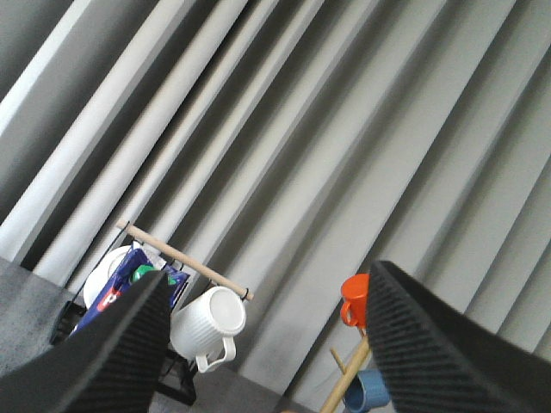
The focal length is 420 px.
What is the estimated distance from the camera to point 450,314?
86 millimetres

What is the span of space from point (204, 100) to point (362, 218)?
1.301 ft

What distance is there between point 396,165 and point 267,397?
533 millimetres

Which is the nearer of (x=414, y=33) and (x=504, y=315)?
(x=414, y=33)

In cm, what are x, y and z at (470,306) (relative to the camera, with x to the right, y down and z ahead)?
(45.5, 27.4, 99.8)

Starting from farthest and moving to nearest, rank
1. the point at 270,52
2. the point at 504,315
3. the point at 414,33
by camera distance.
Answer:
the point at 504,315
the point at 414,33
the point at 270,52

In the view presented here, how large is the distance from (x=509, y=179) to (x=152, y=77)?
814 millimetres

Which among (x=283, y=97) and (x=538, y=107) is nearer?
(x=283, y=97)

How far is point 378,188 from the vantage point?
2.928ft

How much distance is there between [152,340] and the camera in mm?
100

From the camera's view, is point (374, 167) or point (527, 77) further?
point (527, 77)

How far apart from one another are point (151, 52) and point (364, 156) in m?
0.467

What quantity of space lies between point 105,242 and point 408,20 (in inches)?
30.27

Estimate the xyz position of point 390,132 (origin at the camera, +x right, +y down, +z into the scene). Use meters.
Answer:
(0.246, -0.121, 0.910)

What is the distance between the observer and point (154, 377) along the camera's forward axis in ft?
0.336

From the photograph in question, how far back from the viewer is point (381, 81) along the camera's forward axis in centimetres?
90.6

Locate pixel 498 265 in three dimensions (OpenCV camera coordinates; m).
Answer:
(0.525, 0.179, 1.009)

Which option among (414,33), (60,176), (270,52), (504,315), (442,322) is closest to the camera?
(442,322)

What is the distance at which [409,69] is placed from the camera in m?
0.932

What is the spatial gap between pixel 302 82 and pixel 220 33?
0.187 meters

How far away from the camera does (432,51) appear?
3.067 ft

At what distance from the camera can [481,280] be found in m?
0.952

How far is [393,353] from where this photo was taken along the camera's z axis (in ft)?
0.323
